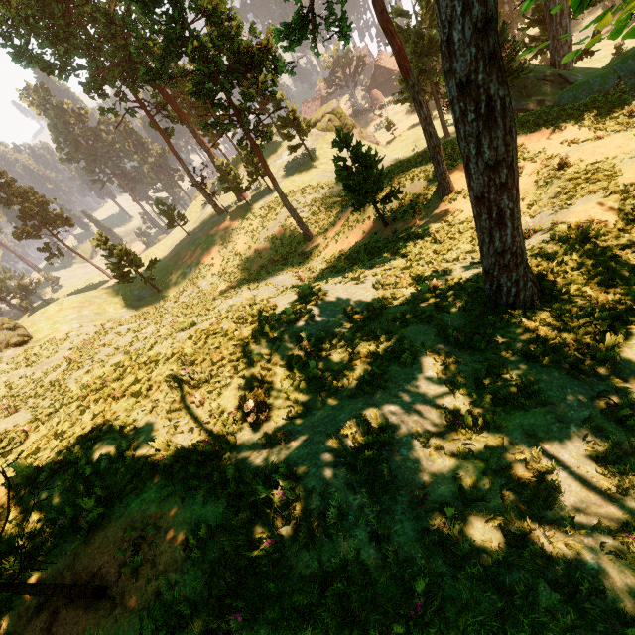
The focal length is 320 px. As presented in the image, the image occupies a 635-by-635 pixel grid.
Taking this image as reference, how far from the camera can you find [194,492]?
225 inches

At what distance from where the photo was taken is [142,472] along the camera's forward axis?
253 inches

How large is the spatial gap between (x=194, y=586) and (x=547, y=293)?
971 centimetres

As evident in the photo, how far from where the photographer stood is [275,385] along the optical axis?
7.83 m

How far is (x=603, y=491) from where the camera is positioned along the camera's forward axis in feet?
16.0

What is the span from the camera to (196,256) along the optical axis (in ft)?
127

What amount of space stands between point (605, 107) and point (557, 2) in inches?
659

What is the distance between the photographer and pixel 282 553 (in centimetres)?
468

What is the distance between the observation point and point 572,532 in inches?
170

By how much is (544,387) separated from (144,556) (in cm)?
769

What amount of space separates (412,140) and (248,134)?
112 ft

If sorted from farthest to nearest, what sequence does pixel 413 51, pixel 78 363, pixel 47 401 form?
pixel 413 51 → pixel 78 363 → pixel 47 401

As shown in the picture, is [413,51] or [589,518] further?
[413,51]

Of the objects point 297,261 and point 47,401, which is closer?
point 47,401

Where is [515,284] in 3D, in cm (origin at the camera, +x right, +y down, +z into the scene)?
(494, -83, 793)

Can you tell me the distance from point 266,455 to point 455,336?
5180 millimetres

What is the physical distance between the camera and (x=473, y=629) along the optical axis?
12.5 feet

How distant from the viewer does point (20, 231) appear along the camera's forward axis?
52.2 m

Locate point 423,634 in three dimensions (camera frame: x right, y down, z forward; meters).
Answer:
(1.29, 3.86, 3.87)

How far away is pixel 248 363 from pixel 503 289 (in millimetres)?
6883

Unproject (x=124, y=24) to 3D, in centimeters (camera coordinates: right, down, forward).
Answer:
(-1730, -2629, 2847)

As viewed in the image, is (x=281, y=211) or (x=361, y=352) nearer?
(x=361, y=352)

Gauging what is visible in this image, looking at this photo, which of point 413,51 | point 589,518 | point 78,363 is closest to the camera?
point 589,518
